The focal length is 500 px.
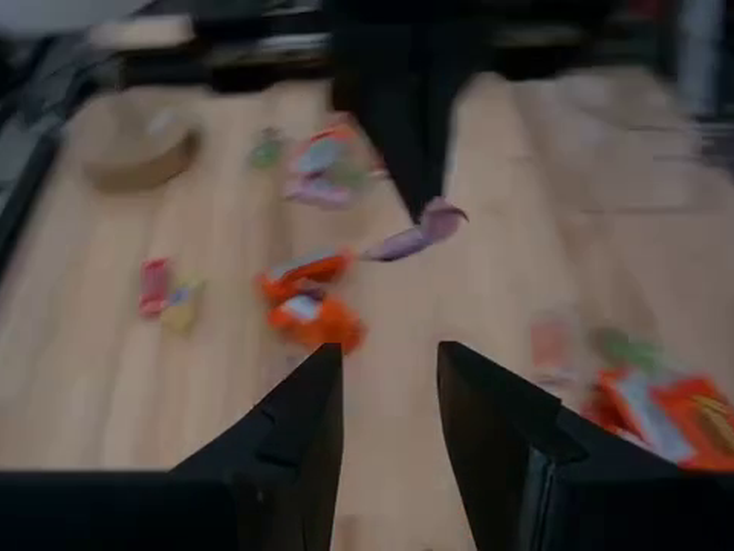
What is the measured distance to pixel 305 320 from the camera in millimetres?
395

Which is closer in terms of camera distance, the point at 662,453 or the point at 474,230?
the point at 662,453

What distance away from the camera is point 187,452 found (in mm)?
347

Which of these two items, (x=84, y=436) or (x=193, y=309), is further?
(x=193, y=309)

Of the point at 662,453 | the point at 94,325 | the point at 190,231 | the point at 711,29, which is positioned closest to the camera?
the point at 662,453

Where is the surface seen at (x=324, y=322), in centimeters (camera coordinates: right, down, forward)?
(-3.4, 3.7, 39.2)

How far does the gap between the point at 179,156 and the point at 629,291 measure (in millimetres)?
451

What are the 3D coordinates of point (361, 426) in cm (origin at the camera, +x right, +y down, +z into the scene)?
(-0.4, 11.0, 36.1)

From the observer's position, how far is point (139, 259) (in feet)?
1.478

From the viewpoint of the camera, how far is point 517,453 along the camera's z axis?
0.068m

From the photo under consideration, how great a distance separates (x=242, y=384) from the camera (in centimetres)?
37.9

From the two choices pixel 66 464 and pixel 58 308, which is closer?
pixel 66 464

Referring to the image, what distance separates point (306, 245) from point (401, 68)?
282mm

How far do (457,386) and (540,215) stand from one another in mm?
435

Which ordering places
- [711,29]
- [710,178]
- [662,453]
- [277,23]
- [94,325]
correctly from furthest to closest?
[711,29] > [710,178] > [94,325] > [662,453] > [277,23]

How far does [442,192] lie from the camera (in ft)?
0.668

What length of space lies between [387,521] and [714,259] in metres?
0.373

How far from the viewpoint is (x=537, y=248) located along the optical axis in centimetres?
46.5

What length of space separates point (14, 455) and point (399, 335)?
30.1 cm

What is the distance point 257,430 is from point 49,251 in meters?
0.487

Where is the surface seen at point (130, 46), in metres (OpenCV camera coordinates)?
(-0.319, -0.308, 0.647)

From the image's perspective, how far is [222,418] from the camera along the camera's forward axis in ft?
1.187

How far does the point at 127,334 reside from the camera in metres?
0.403
